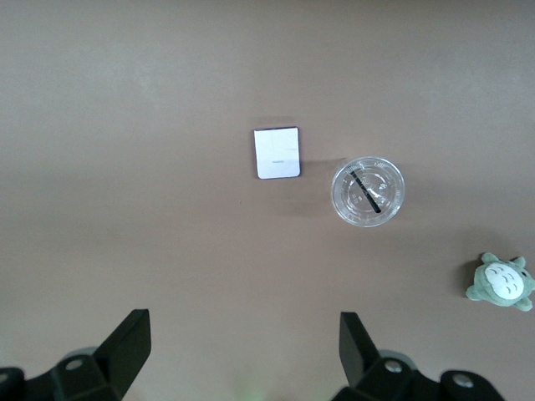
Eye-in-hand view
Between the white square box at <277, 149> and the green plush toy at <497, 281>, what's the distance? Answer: 44.0 cm
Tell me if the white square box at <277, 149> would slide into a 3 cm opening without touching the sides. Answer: no
